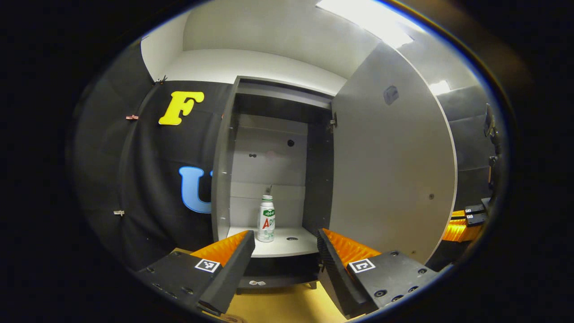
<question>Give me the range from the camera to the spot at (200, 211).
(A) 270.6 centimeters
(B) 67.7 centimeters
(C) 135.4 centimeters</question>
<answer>(B) 67.7 centimeters</answer>
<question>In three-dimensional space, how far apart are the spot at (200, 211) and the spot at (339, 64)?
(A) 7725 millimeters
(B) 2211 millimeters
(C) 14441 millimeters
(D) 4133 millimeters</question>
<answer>(B) 2211 millimeters</answer>
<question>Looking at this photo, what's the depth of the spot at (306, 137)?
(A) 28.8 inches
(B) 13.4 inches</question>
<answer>(A) 28.8 inches</answer>
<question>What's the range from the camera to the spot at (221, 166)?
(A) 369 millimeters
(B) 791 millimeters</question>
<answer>(A) 369 millimeters</answer>
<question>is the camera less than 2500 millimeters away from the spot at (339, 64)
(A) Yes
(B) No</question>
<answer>(A) Yes</answer>
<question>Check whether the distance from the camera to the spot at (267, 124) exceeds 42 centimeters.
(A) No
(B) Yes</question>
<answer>(B) Yes</answer>
